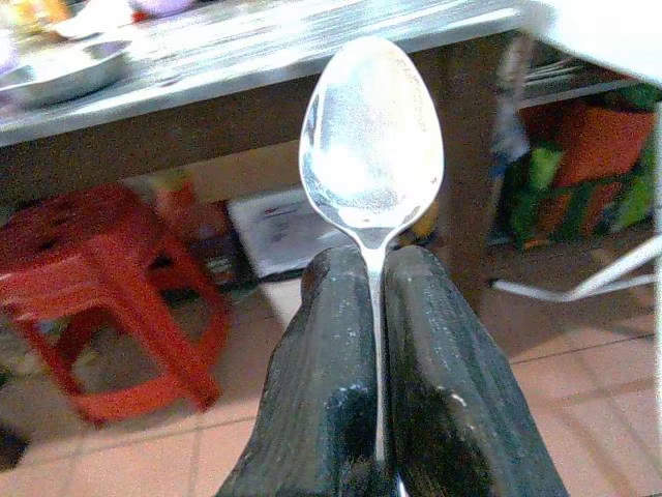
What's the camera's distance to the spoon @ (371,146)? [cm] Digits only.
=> 11.7
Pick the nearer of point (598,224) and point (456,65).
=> point (456,65)
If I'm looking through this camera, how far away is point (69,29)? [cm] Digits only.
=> 76.6
